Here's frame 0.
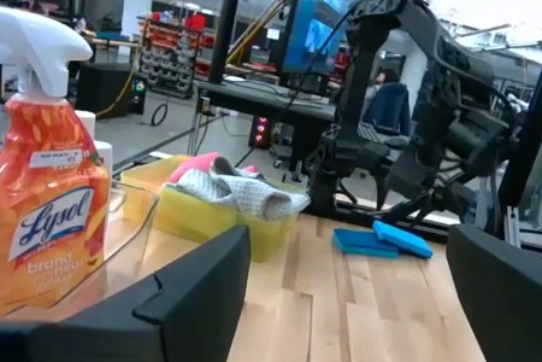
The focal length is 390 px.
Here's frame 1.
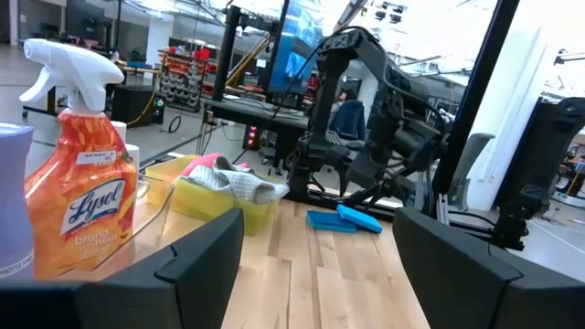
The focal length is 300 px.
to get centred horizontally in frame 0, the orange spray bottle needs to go right.
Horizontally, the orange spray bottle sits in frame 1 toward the left.
